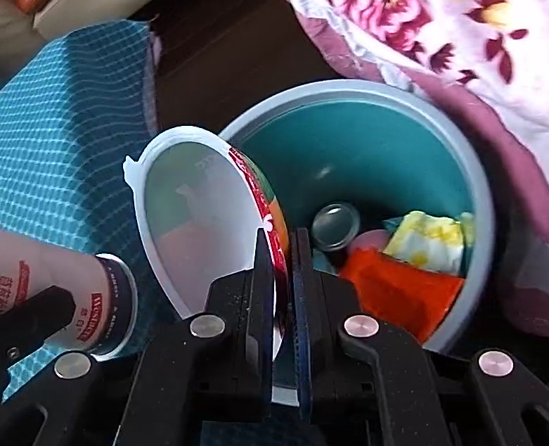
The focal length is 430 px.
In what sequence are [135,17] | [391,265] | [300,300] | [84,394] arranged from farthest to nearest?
[135,17], [391,265], [300,300], [84,394]

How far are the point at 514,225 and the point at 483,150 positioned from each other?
0.060 meters

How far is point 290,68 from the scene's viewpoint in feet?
3.353

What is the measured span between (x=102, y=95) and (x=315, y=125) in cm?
24.1

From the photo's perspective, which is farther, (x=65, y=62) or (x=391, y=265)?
(x=65, y=62)

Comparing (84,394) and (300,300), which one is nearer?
(84,394)

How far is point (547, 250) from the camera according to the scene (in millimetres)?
256

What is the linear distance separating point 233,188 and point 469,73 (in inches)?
5.63

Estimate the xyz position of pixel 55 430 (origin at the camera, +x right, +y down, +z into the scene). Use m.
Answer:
(-0.033, 0.034, 0.056)

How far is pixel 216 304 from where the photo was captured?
0.095m

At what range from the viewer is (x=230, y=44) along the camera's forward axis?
113.0 cm

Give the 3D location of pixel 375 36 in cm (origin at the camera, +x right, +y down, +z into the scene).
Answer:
(6.7, -12.1, 26.1)

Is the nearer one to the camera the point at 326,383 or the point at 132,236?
the point at 326,383

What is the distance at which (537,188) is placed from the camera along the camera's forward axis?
22.6 cm

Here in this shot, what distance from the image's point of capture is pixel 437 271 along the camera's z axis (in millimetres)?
353

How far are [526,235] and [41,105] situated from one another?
0.472 metres

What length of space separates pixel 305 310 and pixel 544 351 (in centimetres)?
47.8

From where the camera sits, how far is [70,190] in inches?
12.85

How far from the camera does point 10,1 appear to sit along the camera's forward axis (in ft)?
3.037

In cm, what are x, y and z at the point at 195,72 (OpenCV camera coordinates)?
(-22.5, -41.7, 114.9)

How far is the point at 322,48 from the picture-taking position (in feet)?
2.032

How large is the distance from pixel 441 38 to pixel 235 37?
3.393 ft

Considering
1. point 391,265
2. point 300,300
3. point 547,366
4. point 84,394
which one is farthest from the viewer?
point 547,366
